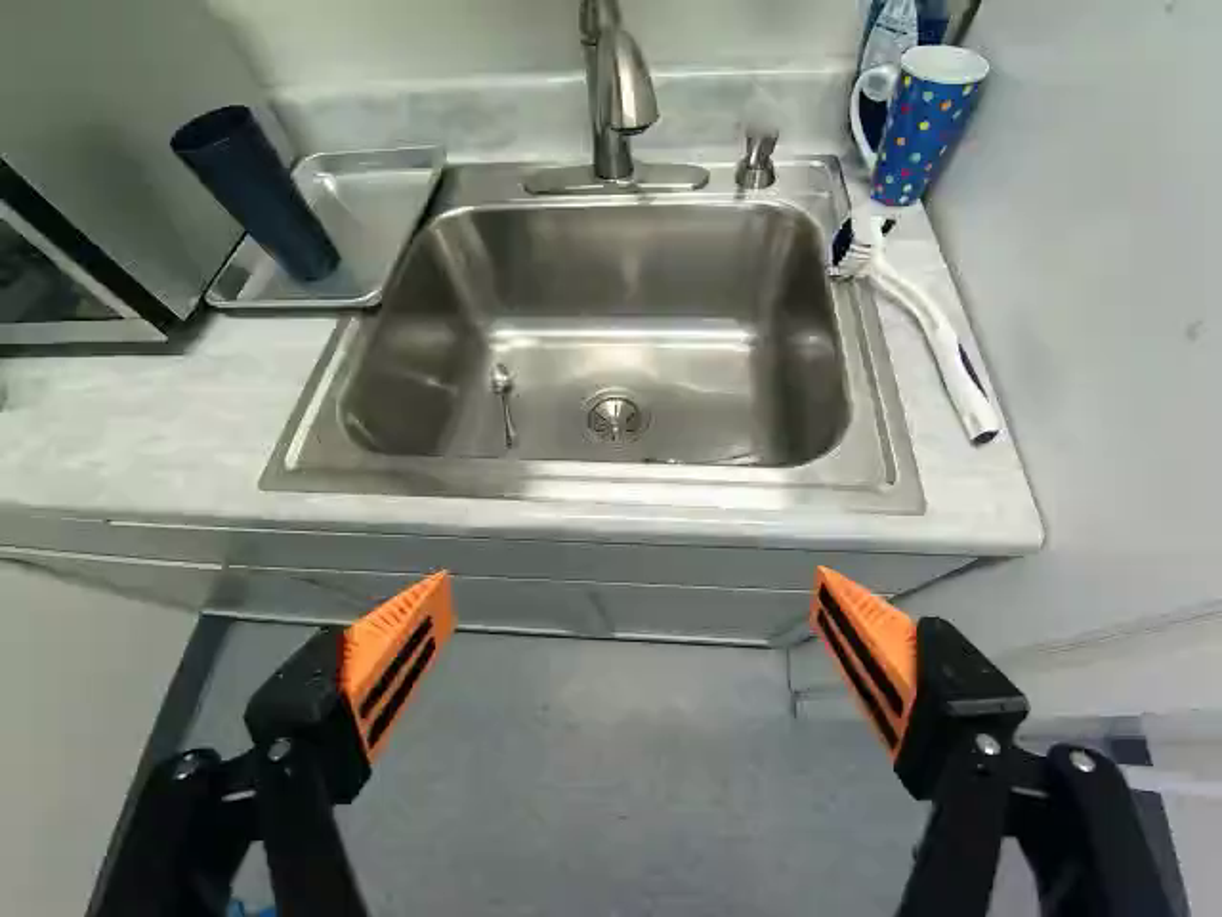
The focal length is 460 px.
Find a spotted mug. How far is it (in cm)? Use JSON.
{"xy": [928, 127], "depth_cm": 49.1}
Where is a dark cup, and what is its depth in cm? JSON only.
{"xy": [256, 190], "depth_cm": 48.0}
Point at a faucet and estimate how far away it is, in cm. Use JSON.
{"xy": [619, 94], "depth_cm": 38.7}
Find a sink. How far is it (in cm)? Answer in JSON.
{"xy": [631, 335], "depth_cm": 77.3}
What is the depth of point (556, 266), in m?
0.710
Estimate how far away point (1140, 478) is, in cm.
30.2
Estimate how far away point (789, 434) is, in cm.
61.6
